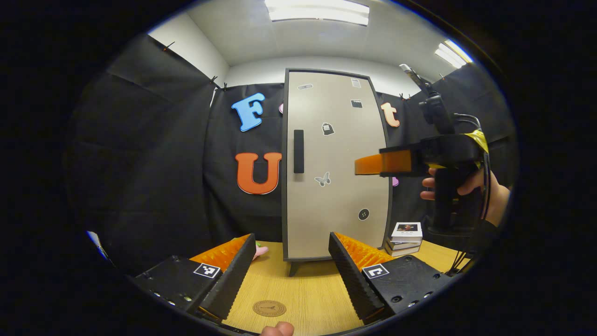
From the camera, how far is the cabinet near 333,163, in centimeters?
44.5
Compare the depth of the spot at pixel 222,237 and the dark handle near 298,151; which is closer to the camera?
dark handle near 298,151
Distance of the spot at pixel 210,224 from the lens, in centimeters?
83.5
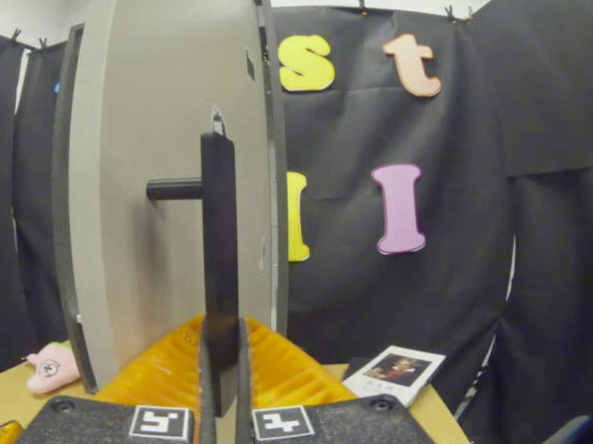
From the camera, how far is the spot at pixel 33,239, in centimeters?
38.8
Compare the depth of the spot at pixel 85,64 and the spot at pixel 36,116; which is closer to the camera?
spot at pixel 85,64
Distance of the spot at pixel 51,96 from the lens, in centimeters?
38.8
